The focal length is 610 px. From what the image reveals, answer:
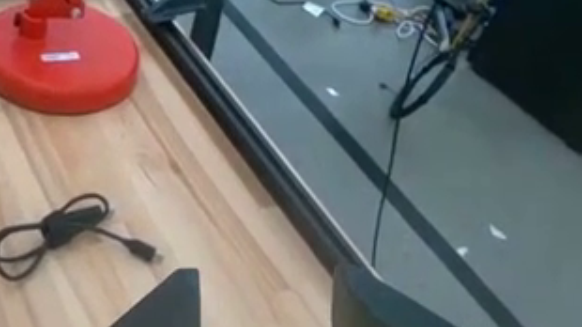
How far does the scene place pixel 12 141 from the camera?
1.577 ft

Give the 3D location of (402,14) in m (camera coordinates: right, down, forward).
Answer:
(0.482, -0.660, 2.802)

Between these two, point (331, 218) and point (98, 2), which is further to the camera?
point (98, 2)

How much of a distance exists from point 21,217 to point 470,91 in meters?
2.28

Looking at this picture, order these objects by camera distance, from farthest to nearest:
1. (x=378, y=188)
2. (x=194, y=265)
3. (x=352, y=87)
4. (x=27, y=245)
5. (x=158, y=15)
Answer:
(x=352, y=87)
(x=378, y=188)
(x=158, y=15)
(x=194, y=265)
(x=27, y=245)

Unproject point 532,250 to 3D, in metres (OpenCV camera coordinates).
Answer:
(0.719, 0.265, 1.923)

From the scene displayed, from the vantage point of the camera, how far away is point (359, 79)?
234.0 cm

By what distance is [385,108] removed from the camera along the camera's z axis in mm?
2255

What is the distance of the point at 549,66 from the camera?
2.38 metres

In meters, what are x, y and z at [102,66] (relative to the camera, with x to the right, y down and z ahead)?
(-0.175, -0.089, 0.547)

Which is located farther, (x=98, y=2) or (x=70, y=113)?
(x=98, y=2)

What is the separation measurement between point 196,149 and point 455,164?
170.8cm

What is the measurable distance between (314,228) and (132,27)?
0.31 m

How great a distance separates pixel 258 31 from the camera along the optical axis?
2378 mm

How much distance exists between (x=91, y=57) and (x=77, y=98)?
5.1 cm

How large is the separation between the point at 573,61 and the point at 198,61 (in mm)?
2036

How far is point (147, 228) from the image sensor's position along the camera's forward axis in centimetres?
46.3

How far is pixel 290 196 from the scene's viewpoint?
521 mm

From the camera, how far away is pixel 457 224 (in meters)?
1.91

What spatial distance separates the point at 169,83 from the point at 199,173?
0.406ft

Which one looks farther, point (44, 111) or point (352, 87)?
point (352, 87)

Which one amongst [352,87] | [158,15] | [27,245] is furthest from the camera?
[352,87]

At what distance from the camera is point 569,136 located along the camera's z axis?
2.40 m
